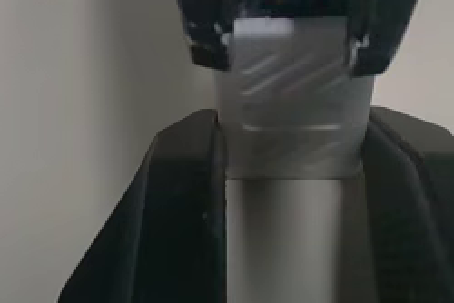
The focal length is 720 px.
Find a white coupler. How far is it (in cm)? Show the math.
Pixel: (289, 104)
Edges: (218, 97), (371, 97)
Apparent span = 371 - 218 = 153 px
Actual span ≈ 1.8 cm
Depth = focal length · actual span / apparent span = 720 · 1.8 / 153 = 8.5 cm
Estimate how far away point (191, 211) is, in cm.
6.9
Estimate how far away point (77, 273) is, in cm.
6.8
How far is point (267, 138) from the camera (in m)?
0.091
